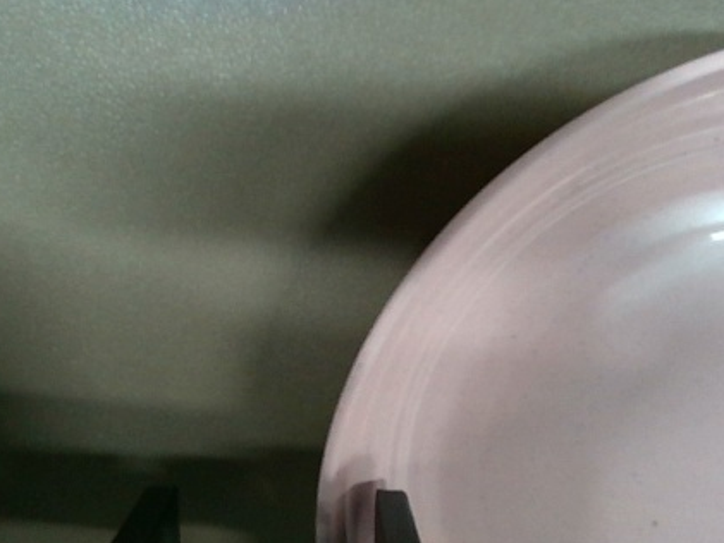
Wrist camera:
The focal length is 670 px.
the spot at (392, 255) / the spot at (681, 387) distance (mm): 75
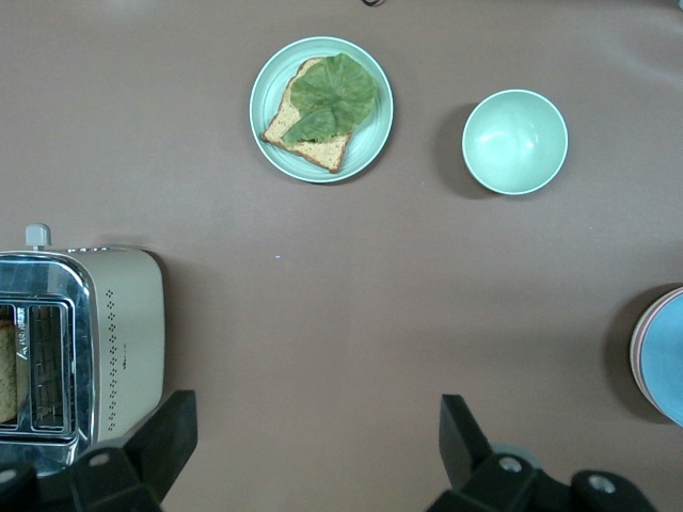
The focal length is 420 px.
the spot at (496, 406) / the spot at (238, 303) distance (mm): 408
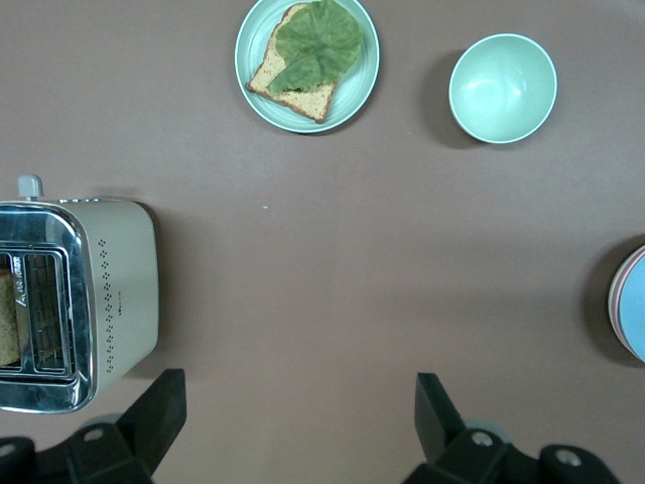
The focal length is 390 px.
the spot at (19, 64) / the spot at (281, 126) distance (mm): 407
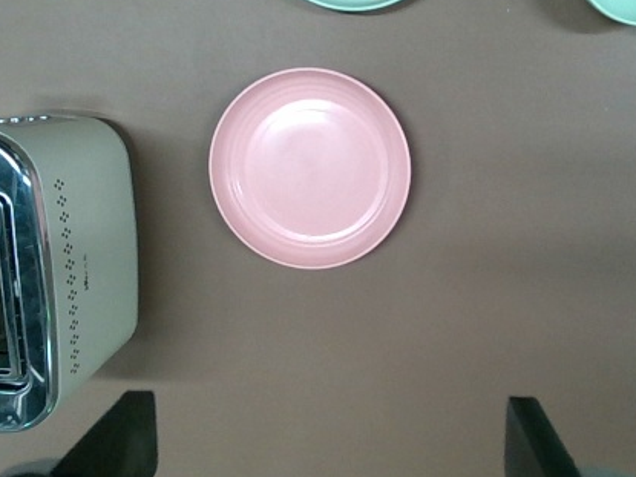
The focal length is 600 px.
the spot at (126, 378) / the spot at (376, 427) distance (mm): 281
